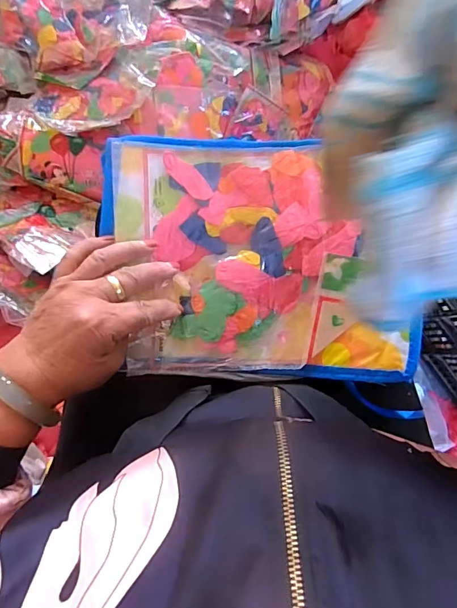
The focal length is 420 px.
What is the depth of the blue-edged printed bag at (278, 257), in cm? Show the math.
Edge pixels: (129, 352), (421, 352)
Actual size: about 24.0 cm
Apparent size = 421 - 129 = 292 px
Depth = focal length * actual size / apparent size = 420 * 24.0 / 292 = 34.5 cm
